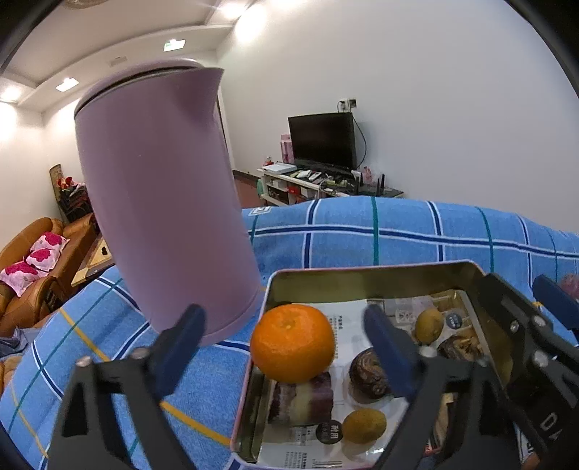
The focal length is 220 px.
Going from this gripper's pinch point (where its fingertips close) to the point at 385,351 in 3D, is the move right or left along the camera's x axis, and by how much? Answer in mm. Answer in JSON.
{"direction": "right", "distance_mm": 43}

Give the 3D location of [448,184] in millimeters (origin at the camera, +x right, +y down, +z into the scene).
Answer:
(997, -381, 1028)

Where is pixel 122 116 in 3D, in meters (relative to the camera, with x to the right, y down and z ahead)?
(-0.096, -0.078, 0.088)

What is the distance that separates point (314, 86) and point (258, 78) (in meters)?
1.139

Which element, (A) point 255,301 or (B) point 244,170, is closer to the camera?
(A) point 255,301

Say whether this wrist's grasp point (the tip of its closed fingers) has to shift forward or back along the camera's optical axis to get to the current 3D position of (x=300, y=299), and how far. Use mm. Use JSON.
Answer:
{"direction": "forward", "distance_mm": 76}

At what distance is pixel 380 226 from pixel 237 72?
3644 mm

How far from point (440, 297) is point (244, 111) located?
354.1 centimetres

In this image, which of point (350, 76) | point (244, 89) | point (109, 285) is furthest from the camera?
point (244, 89)

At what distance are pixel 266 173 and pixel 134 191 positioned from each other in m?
2.155

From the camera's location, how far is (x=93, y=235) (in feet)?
7.038

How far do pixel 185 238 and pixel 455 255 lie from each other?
26.8 centimetres

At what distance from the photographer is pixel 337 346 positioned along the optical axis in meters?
0.166

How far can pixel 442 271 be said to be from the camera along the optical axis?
169 mm

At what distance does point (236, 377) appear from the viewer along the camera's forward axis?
149 millimetres

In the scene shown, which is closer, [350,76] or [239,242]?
[239,242]

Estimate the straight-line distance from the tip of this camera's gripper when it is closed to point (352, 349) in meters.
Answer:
0.079

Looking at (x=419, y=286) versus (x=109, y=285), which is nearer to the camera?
(x=419, y=286)

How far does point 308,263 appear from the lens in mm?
247

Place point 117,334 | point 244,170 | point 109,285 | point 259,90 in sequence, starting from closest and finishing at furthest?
1. point 117,334
2. point 109,285
3. point 259,90
4. point 244,170

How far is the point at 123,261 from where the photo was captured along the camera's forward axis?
139mm

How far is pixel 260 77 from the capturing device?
2185 millimetres

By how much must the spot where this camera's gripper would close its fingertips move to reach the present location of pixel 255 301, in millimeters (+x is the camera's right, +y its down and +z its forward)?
(-27, 18, 83)

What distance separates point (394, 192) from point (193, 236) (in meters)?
1.520

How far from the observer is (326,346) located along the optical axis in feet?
0.354

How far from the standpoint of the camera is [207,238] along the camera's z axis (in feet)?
0.506

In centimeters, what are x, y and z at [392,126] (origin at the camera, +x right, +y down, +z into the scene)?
(73.1, -81.2, 119.2)
